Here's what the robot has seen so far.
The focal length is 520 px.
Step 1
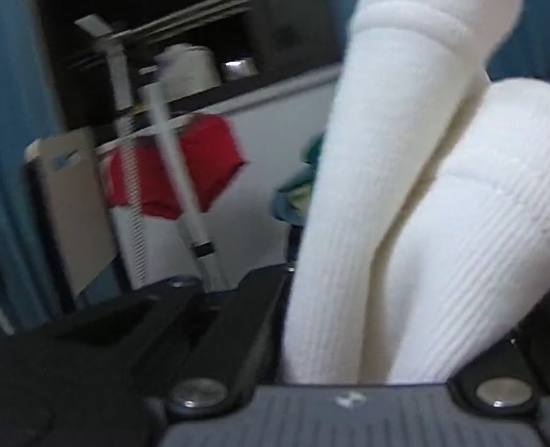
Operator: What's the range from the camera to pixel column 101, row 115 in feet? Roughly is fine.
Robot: Roughly 8 feet
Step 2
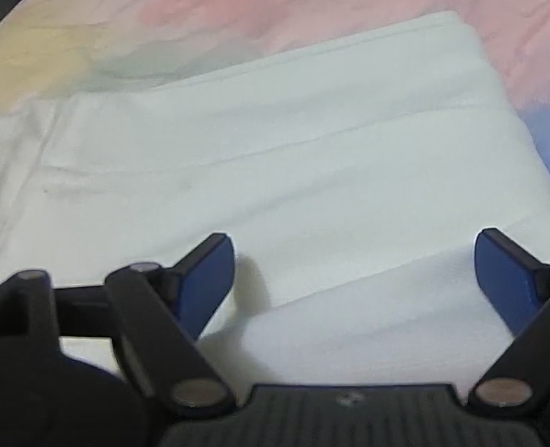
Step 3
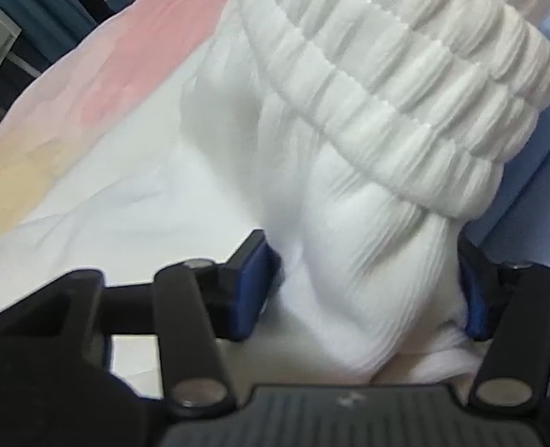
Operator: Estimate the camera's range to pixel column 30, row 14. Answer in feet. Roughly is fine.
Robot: Roughly 6 feet
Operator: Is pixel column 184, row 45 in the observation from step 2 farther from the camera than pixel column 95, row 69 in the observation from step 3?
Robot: No
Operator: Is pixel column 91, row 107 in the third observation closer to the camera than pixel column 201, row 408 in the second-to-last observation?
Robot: No
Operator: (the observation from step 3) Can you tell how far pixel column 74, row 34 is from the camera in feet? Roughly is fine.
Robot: Roughly 6 feet
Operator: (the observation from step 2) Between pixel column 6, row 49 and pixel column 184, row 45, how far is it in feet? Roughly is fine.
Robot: Roughly 1 foot
